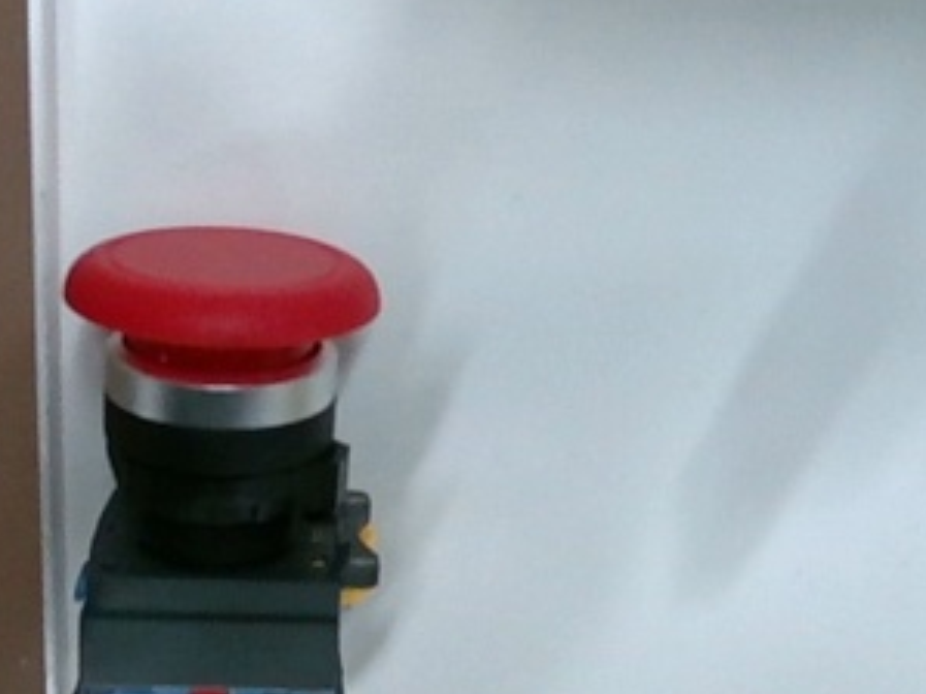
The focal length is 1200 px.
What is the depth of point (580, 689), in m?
0.238
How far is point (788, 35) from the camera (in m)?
0.197
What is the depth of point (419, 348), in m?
0.210
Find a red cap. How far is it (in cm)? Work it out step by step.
Pixel: (209, 305)
Opposite edges: (69, 305), (379, 305)
Apparent span = 379 - 69 = 310 px
Actual span ≈ 4.5 cm
Distance = focal length · actual span / apparent span = 1200 · 4.5 / 310 = 17.4 cm
